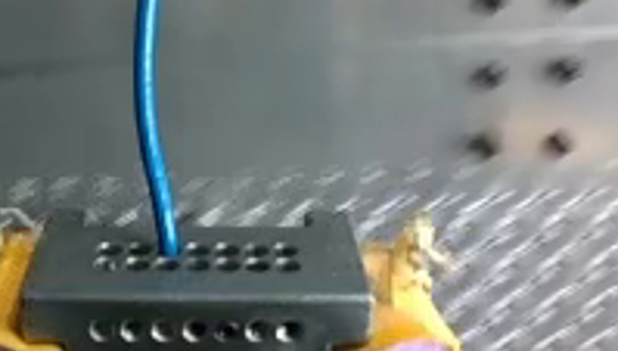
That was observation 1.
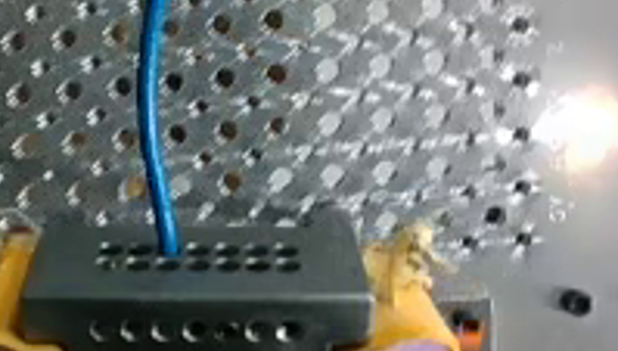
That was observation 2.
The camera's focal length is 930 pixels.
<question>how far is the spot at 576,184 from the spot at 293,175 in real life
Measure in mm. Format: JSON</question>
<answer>{"result_mm": 112}</answer>
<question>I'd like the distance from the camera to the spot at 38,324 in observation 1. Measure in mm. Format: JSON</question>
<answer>{"result_mm": 110}</answer>
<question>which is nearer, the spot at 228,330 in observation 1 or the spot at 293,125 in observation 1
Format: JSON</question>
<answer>{"result": "spot at 228,330 in observation 1"}</answer>
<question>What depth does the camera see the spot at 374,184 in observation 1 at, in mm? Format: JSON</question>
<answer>{"result_mm": 421}</answer>
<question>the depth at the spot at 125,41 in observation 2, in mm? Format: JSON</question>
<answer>{"result_mm": 359}</answer>
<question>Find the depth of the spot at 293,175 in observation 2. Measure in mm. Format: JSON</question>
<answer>{"result_mm": 368}</answer>
